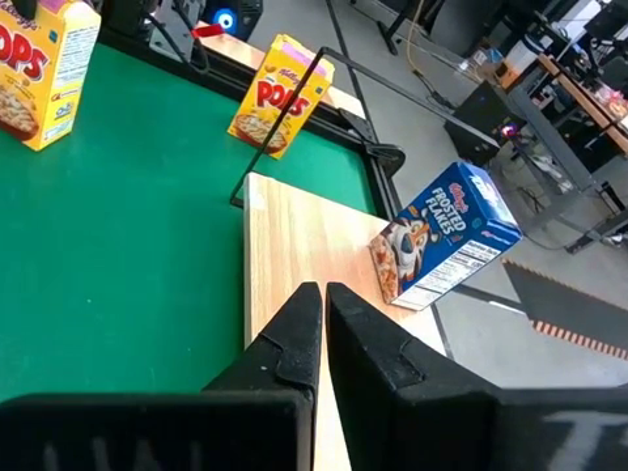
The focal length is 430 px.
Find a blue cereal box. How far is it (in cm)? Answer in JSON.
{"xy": [454, 229], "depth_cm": 34.2}
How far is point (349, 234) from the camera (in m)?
0.43
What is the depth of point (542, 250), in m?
2.92
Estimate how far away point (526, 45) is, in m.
4.25
